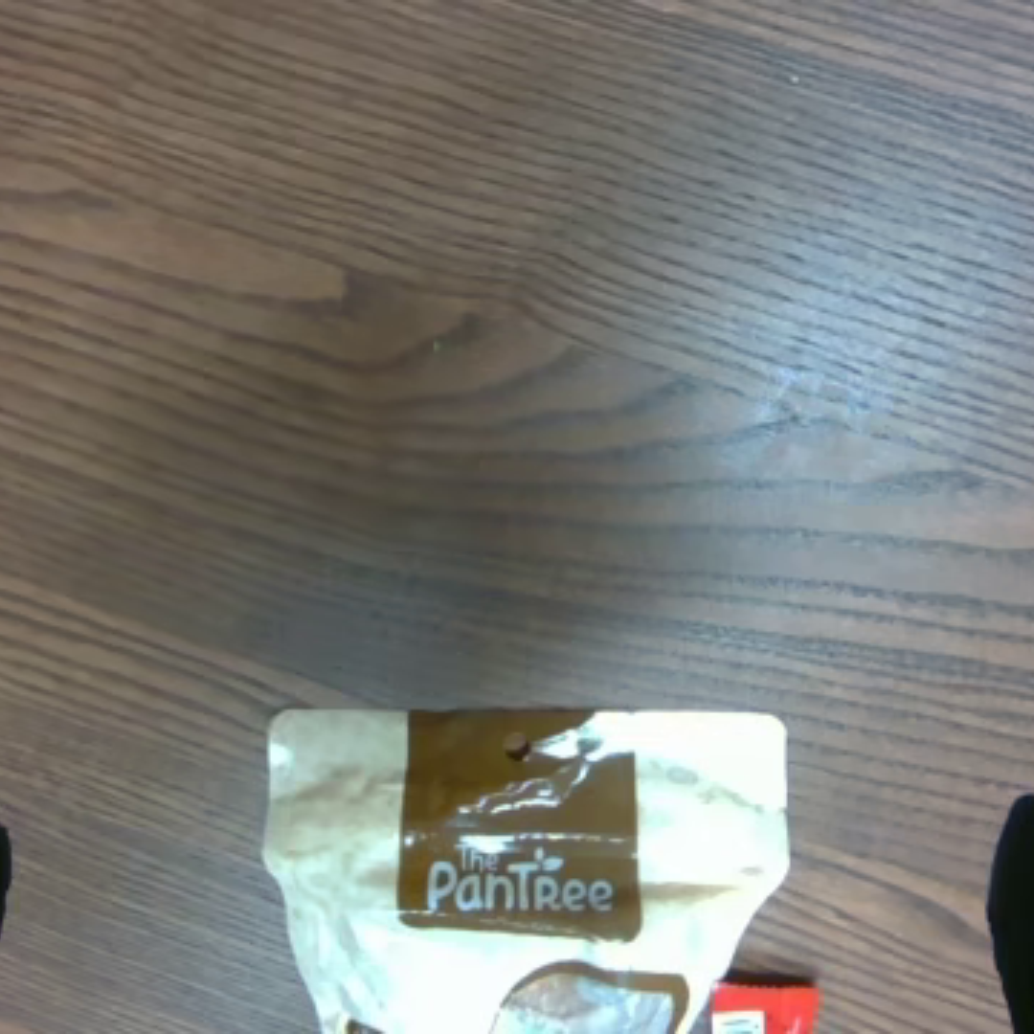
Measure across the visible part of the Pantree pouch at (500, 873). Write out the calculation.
Actual size ≈ 15.9 cm
Opposite edges: (274, 873), (785, 873)
Size in pixels = 785 − 274 = 511 px
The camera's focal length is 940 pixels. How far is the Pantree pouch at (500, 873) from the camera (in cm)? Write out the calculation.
Depth = focal length × actual size / size in pixels = 940 × 15.9 / 511 = 29.2 cm
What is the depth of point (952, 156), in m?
0.247
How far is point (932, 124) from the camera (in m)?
0.246
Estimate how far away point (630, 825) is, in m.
0.274
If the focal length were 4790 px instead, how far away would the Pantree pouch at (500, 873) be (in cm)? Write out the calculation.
Depth = focal length × actual size / size in pixels = 4790 × 15.9 / 511 = 149.0 cm
